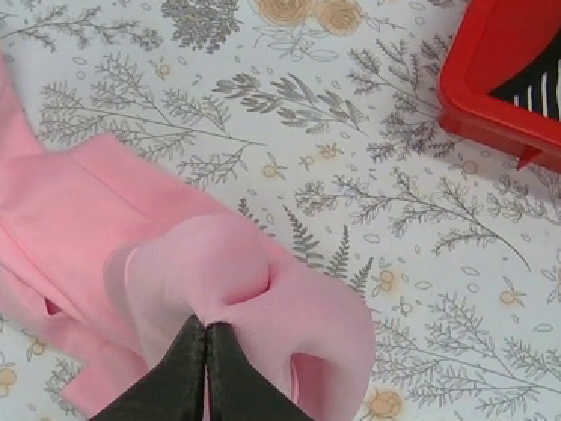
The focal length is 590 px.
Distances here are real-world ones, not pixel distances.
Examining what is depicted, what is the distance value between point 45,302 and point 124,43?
0.645 ft

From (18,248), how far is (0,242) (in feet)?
0.04

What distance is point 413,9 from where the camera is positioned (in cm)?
44.1

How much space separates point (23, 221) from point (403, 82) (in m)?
0.28

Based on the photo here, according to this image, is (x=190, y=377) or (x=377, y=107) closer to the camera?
(x=190, y=377)

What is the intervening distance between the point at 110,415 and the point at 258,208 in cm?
33.0

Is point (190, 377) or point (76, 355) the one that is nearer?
point (190, 377)

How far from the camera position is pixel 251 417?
82 mm

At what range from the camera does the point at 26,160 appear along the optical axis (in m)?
0.40

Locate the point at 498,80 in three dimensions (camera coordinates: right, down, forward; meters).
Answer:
(0.145, -0.086, 0.424)

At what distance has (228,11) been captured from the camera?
439mm

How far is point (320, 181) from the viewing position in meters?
0.41

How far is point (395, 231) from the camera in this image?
40.8 cm

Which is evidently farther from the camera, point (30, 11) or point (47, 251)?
point (30, 11)

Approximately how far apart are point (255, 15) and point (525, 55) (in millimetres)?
187

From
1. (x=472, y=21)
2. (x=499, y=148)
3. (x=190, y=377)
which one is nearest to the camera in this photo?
(x=190, y=377)

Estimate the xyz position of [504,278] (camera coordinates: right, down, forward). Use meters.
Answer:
(0.145, 0.045, 0.404)

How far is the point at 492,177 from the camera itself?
0.42 meters

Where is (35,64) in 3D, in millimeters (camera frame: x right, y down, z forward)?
(-182, -109, 429)

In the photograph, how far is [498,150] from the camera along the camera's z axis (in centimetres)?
41.8

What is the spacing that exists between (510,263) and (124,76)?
296mm

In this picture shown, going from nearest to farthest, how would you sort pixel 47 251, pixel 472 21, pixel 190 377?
1. pixel 190 377
2. pixel 472 21
3. pixel 47 251

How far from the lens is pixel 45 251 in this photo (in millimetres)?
379
